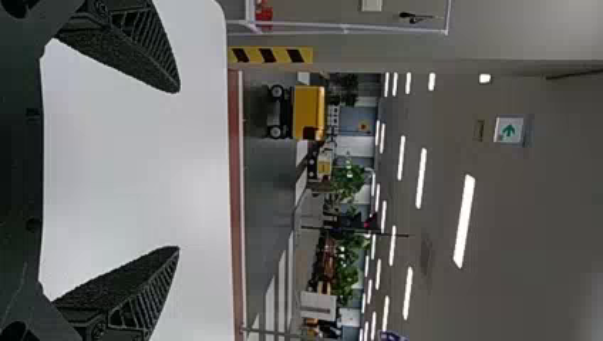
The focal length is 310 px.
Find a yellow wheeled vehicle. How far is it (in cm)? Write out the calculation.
Pixel: (302, 121)
Edges: (296, 85), (296, 138)
Span in pixels = 138 - 85 = 53 px
Physical span ≈ 69.4 cm
Distance from the camera = focal length × physical span / span in pixels = 310 × 69.4 / 53 = 405.9 cm
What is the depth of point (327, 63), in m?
2.090
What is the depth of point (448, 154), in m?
4.934
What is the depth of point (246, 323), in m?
3.481
